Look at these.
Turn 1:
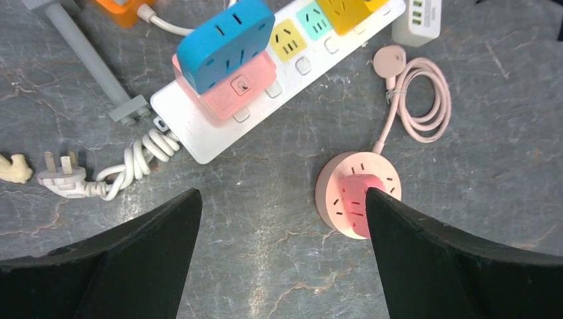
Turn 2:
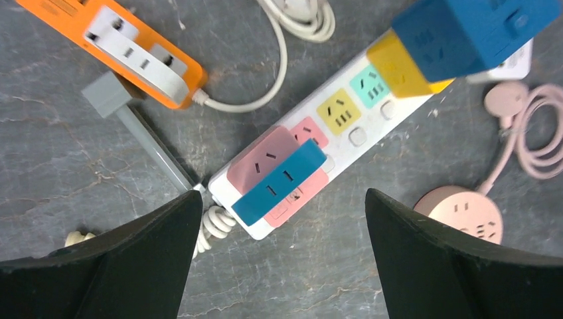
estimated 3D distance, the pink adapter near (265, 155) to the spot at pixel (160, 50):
13.7 cm
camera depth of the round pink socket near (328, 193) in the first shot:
31.5 cm
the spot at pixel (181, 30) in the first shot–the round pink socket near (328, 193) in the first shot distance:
22.5 cm
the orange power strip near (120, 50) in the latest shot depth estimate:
19.5 cm
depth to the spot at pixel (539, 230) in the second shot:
36.6 cm
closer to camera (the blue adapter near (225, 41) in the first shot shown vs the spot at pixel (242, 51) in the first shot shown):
the blue adapter near (225, 41) in the first shot shown
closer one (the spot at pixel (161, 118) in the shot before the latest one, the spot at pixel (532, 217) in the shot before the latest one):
the spot at pixel (161, 118) in the shot before the latest one
